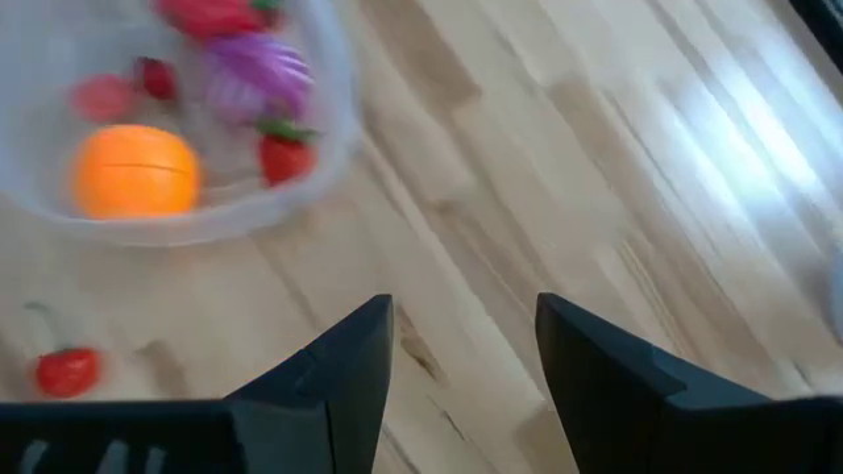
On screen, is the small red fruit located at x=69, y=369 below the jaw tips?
Yes.

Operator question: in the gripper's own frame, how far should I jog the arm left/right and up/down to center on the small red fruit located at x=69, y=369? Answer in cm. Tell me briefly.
Shift 19.0 centimetres left and 7.9 centimetres down.

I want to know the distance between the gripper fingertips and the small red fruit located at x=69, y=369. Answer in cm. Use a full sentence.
The small red fruit located at x=69, y=369 lies roughly 22.0 centimetres from the fingertips.

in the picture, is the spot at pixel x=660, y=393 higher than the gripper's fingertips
No.

